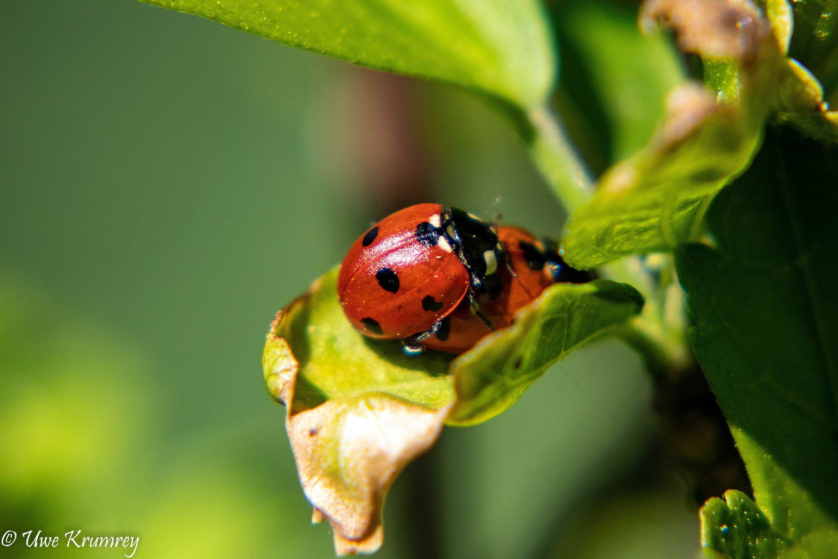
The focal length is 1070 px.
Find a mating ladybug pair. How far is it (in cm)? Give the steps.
Position in the image: (443, 277)
Opposite edges: (338, 287), (586, 274)
Apparent size = sqrt((586 - 338)**2 + (287 - 274)**2) = 248 px
Real size ~ 1.2 cm
Distance from the camera = focal length * real size / apparent size = 1070 * 1.2 / 248 = 5.2 cm
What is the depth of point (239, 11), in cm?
3.8
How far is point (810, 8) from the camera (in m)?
0.04
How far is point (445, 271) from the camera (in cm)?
5.1
